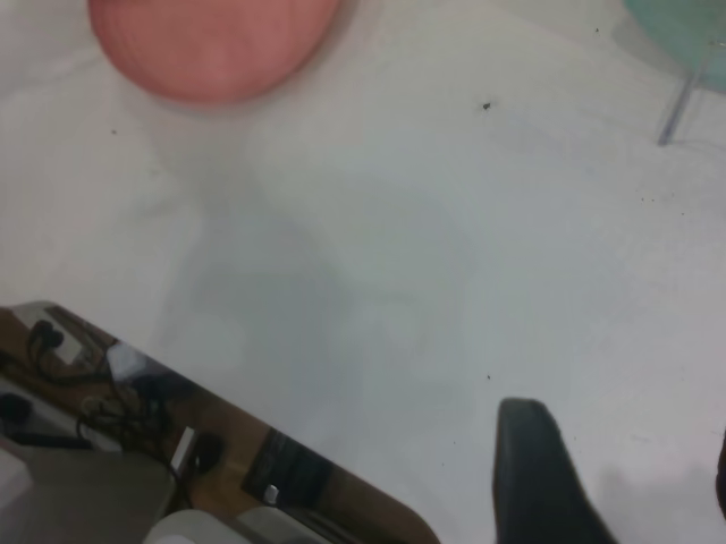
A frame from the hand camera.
[request] Does the spot at (136, 263) appear closer to the camera than the spot at (723, 285) in this picture?
[reply] no
[request] Say the depth of the spot at (706, 399).
[reply] 357 millimeters
[request] Depth to the spot at (322, 312), please.
[reply] 447 millimeters
